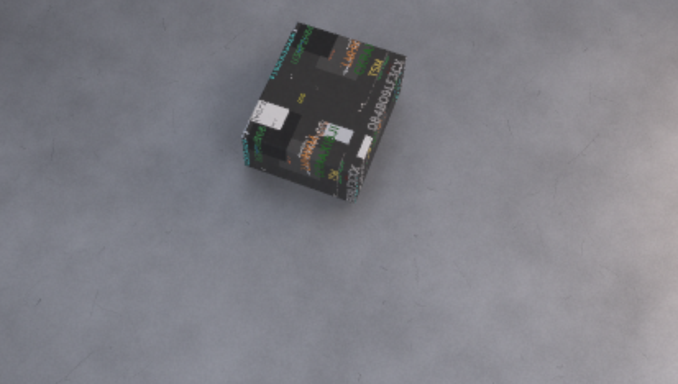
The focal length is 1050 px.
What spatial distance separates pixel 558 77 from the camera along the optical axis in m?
0.501

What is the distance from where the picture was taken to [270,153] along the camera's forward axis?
455 mm

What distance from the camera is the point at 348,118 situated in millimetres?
454

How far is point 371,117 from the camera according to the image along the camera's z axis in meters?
0.455

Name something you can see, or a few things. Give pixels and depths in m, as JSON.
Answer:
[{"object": "box", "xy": [324, 112], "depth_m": 0.455}]

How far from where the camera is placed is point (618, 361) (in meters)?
0.440
